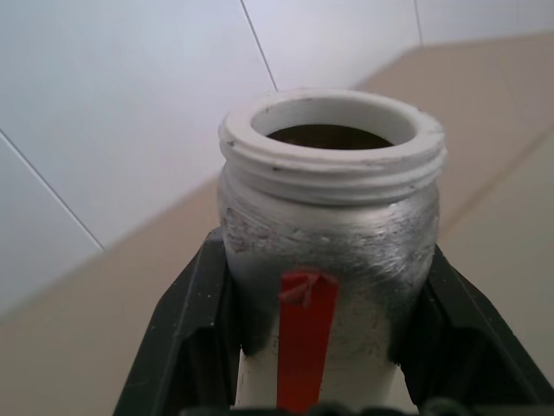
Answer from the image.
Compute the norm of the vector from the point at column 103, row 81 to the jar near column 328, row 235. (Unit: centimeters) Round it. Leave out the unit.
56
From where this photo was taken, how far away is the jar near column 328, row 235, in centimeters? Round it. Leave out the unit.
5
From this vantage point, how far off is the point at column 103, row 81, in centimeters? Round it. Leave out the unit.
51
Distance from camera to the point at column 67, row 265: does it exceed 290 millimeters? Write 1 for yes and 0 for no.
1
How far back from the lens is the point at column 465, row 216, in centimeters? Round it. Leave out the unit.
31
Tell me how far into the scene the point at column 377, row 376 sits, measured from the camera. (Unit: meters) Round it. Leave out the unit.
0.07
